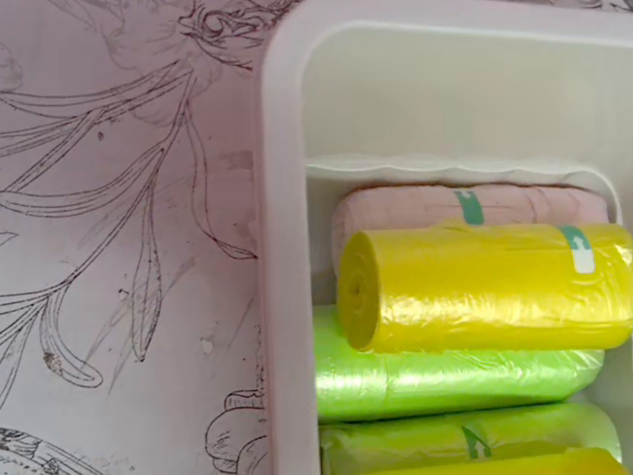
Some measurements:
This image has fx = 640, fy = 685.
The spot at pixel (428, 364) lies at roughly 0.266 m from the camera.
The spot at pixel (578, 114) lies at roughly 0.262 m from the camera.
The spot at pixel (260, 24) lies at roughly 0.339 m from the camera.
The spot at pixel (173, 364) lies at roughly 0.297 m from the camera.
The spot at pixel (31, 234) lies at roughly 0.296 m from the camera.
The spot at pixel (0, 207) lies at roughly 0.295 m from the camera.
